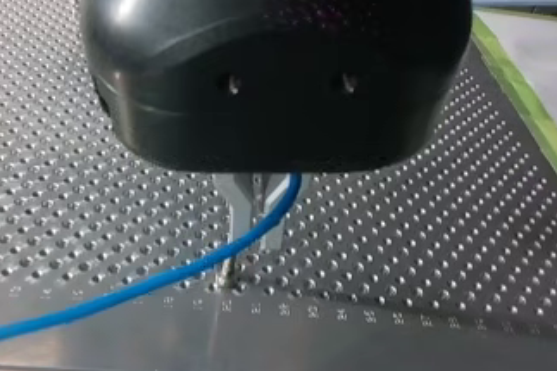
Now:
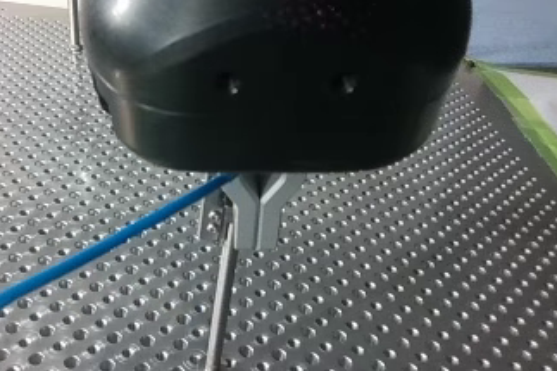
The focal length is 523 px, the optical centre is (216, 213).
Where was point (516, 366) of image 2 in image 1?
[469, 266]
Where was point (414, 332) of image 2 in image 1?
[388, 241]
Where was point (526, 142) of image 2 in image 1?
[492, 80]
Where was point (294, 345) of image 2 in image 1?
[291, 254]
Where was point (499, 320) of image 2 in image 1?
[457, 231]
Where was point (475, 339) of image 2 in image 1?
[437, 246]
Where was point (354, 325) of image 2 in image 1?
[340, 237]
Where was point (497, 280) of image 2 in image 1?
[458, 199]
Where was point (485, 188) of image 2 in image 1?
[453, 122]
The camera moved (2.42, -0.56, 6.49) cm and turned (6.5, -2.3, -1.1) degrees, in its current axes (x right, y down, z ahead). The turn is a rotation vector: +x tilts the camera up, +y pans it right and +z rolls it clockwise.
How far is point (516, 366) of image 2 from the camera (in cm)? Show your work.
Match in image 1: (469, 266)
Lens distortion: small
Without the rotation = (469, 266) rotated by (-6.5, 2.3, 1.1) degrees = (499, 334)
Parallax in y = 334 - 366 = -32 px
Pixels from centre = 334 - 213 = 121 px
Depth = (focal length * move down - pixels from centre * move ahead) / parallax = (523 * (-0.56) - 121 * 6.49) / (-32) = (-292.88 - 785.29) / (-32) = -1078.17 / (-32) = 33.7 cm
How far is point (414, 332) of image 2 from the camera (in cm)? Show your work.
Match in image 1: (388, 241)
Lens distortion: small
Without the rotation = (388, 241) rotated by (-6.5, 2.3, 1.1) degrees = (413, 306)
Parallax in y = 306 - 332 = -26 px
Pixels from centre = 306 - 213 = 93 px
Depth = (focal length * move down - pixels from centre * move ahead) / parallax = (523 * (-0.56) - 93 * 6.49) / (-26) = (-292.88 - 603.57) / (-26) = -896.45 / (-26) = 34.5 cm
